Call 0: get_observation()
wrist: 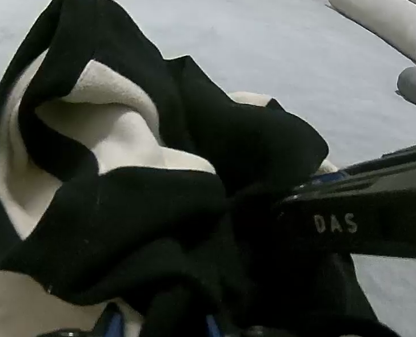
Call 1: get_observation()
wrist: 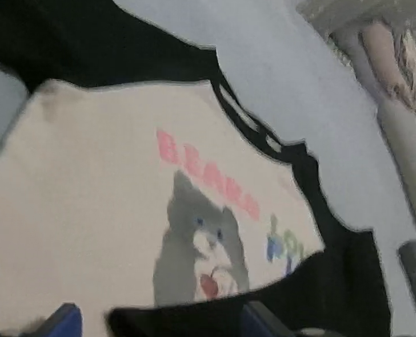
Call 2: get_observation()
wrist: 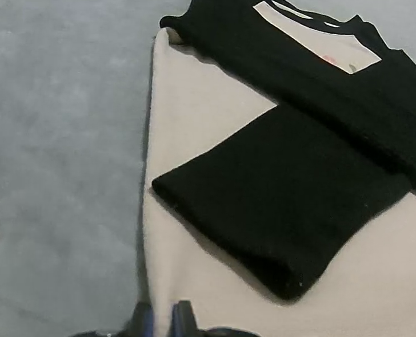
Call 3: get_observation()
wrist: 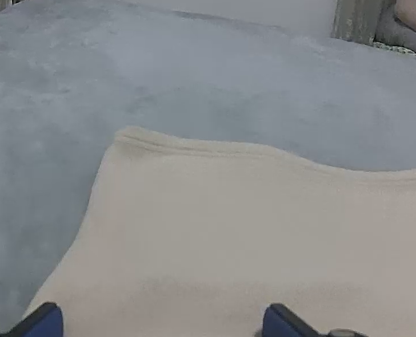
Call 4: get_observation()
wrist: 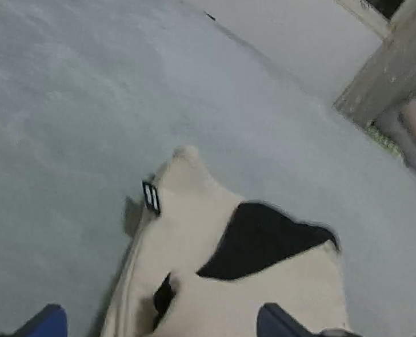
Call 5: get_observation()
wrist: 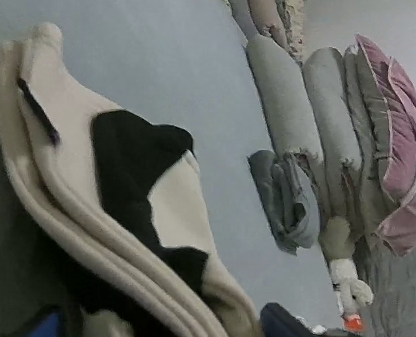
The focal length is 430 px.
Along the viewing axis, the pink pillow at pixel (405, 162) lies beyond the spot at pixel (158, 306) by 95.3 cm.
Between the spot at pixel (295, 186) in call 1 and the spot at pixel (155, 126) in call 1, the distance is 18.6 cm.
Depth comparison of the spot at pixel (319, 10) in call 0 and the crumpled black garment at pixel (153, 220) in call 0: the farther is the spot at pixel (319, 10) in call 0.
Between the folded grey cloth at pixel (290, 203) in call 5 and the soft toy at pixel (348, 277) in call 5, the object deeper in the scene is the soft toy.
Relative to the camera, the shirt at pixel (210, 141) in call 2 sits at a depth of 25.3 cm.
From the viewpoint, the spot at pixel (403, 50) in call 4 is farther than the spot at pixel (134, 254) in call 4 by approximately 199.5 cm.
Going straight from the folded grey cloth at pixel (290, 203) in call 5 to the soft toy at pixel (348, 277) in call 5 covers 60.5 cm.
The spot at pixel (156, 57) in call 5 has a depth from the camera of 50.7 cm.
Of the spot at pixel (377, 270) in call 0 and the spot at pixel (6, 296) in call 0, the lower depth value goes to the spot at pixel (6, 296) in call 0.
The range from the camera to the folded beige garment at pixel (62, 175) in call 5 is 16.5 cm.
